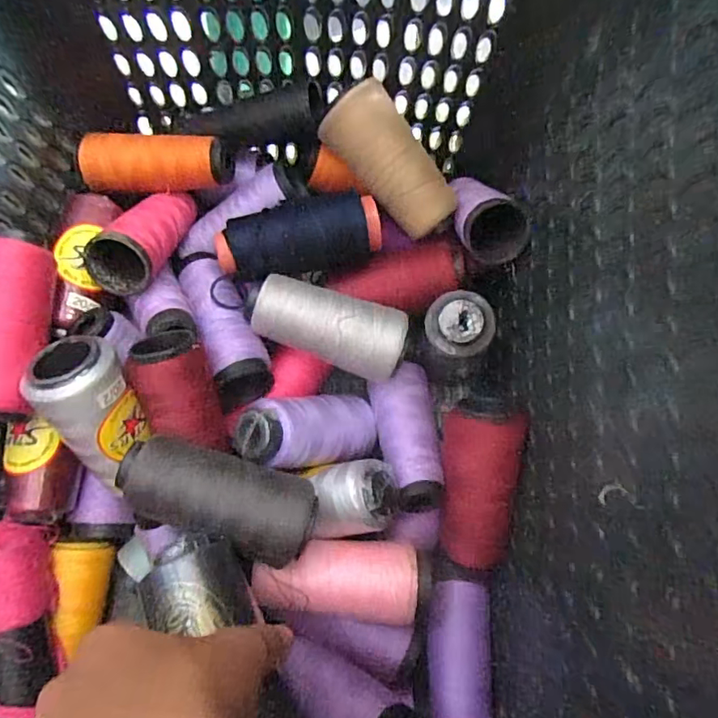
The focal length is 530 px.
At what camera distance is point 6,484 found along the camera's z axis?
1.123ft

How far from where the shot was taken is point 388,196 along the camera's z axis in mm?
387

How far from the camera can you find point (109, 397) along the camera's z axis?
0.298 metres

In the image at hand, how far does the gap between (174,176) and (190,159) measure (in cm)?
1.8

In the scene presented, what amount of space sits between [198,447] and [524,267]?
0.801ft

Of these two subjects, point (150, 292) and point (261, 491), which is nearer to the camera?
point (261, 491)

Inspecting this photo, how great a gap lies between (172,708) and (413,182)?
0.332 metres

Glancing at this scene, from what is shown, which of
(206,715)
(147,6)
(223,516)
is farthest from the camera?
(147,6)

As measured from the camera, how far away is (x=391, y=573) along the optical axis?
0.333 meters

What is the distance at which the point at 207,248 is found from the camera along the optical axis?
0.411 m

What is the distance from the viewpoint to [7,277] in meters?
0.308

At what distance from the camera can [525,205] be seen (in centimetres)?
36.7

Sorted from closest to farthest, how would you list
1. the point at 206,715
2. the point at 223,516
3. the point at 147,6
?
the point at 206,715 < the point at 223,516 < the point at 147,6

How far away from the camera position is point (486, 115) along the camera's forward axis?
407 mm

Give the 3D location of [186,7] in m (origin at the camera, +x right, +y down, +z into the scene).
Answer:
(-0.111, -0.226, 0.342)

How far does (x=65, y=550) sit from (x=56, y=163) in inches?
10.73

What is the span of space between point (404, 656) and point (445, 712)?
39 millimetres

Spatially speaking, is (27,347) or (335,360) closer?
(27,347)

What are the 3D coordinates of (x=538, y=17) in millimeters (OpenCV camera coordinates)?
(108, -206, 330)

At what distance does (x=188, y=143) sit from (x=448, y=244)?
206 mm

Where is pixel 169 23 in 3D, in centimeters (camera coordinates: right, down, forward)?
(-12.5, -22.2, 35.1)

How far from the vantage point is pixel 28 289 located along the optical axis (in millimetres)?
314
